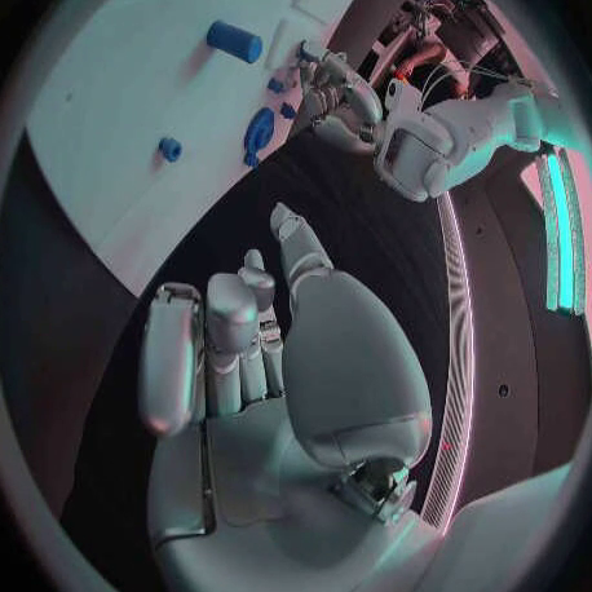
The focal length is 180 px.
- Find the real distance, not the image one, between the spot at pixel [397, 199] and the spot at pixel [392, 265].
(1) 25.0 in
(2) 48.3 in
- (1) 25.0 in
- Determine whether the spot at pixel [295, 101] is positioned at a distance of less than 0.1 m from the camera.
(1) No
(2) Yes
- (1) No
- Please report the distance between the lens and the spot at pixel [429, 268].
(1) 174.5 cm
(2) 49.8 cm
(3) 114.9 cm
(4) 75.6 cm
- (3) 114.9 cm
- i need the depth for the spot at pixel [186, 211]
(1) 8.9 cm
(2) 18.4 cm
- (2) 18.4 cm
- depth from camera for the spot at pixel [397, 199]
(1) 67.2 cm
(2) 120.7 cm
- (2) 120.7 cm
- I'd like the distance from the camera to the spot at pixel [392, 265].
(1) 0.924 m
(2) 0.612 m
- (1) 0.924 m
